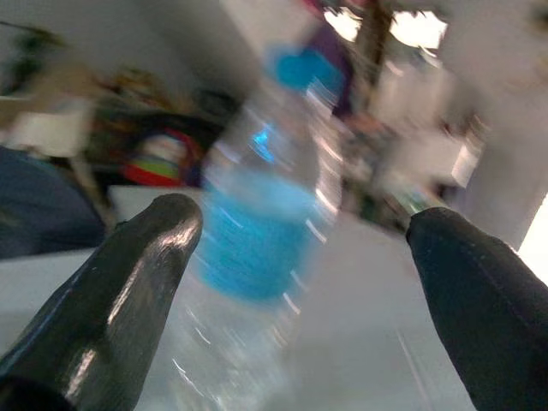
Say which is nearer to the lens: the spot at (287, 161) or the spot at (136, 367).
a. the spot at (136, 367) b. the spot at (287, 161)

a.

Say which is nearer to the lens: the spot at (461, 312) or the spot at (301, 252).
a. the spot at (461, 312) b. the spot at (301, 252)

a.

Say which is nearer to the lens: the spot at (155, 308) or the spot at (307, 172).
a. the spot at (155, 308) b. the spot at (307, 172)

a.

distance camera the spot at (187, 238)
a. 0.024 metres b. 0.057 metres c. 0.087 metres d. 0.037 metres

c.

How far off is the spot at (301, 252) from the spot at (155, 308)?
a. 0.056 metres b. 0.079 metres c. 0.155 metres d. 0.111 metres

d.

